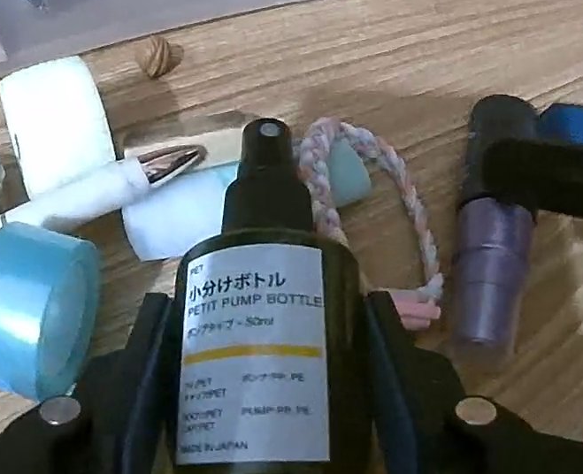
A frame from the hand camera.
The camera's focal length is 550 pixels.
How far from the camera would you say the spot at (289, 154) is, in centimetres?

13.9

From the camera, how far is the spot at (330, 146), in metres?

0.159

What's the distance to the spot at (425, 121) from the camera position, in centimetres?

19.5

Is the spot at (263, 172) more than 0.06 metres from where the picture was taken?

Yes.

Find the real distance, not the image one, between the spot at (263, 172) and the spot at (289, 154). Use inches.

0.5

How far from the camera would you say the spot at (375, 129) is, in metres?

0.188

